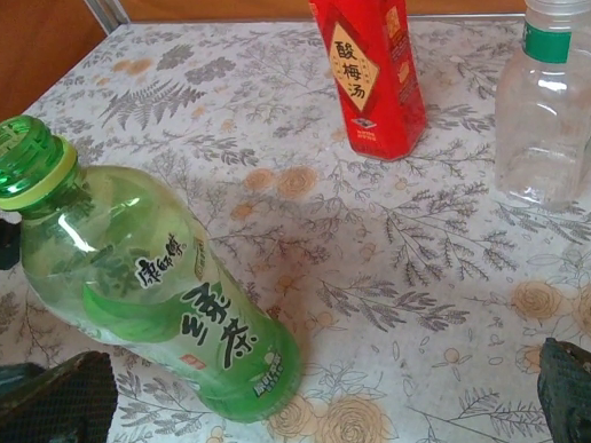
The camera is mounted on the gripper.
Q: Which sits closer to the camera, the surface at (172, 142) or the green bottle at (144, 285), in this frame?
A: The green bottle at (144, 285).
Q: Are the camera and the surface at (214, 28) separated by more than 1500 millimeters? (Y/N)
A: N.
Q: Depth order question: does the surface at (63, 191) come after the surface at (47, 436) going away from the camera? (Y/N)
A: Y.
